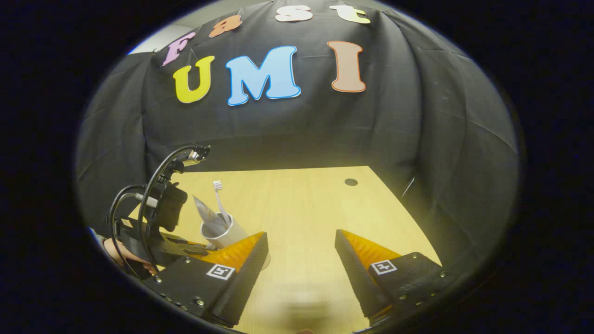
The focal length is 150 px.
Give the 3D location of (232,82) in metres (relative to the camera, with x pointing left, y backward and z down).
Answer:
(0.311, -0.542, -0.474)

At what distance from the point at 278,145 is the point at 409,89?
0.686m

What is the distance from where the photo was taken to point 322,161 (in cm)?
70.7

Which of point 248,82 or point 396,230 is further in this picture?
point 248,82

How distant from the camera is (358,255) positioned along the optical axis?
3.56 inches

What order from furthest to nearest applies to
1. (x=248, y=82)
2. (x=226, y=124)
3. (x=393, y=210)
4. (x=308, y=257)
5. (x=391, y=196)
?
(x=226, y=124) > (x=248, y=82) > (x=391, y=196) > (x=393, y=210) > (x=308, y=257)

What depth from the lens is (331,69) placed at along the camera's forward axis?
18.11 inches

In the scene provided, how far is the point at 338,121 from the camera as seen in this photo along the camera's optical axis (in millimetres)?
593

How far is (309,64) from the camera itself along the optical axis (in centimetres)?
45.9

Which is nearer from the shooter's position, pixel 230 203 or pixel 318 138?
pixel 230 203

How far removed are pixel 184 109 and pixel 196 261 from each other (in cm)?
93.0

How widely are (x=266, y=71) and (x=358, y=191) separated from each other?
673 mm

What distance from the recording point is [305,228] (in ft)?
1.228

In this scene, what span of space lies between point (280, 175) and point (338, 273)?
0.512 metres

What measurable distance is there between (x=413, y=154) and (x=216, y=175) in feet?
3.179

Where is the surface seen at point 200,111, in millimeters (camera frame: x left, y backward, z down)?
(526, -624, -365)

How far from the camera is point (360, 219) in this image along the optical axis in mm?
388

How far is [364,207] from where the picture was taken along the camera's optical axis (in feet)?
1.424

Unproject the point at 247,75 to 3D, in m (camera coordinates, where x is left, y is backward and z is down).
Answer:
(0.228, -0.514, -0.489)

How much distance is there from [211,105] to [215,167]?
40.7 centimetres

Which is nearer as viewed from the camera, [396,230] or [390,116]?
[396,230]

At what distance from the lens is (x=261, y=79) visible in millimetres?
521

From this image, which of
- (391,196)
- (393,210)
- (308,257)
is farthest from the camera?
(391,196)
